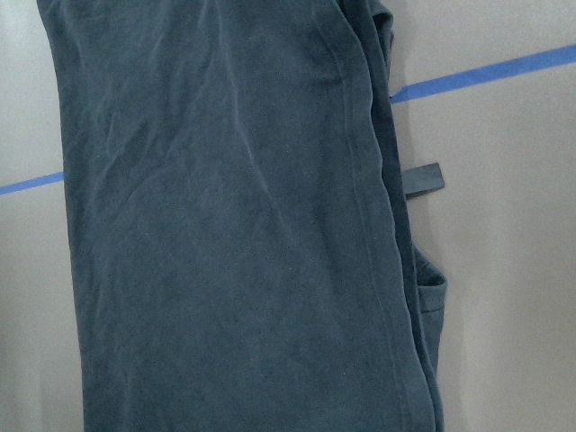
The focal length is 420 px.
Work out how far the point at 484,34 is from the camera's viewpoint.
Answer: 10.0 inches
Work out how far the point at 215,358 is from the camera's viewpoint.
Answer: 13.3 inches
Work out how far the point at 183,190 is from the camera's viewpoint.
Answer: 14.1 inches
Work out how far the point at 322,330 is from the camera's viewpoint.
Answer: 11.4 inches
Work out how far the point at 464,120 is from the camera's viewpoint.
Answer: 10.2 inches
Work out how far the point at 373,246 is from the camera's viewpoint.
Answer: 10.7 inches
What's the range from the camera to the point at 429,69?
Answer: 10.6 inches
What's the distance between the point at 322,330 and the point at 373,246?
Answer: 2.8 inches
